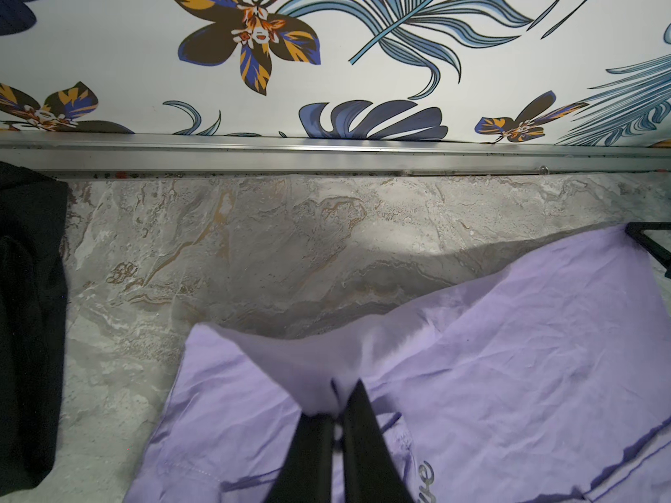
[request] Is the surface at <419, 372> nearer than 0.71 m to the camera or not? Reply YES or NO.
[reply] YES
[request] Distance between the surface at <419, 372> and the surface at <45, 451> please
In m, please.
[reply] 0.318 m
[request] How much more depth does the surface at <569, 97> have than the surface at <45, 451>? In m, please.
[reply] 0.097 m
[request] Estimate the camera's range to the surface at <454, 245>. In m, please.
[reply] 0.343 m
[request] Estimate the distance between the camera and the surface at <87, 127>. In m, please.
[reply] 0.284 m
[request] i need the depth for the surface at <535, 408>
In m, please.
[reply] 0.329 m
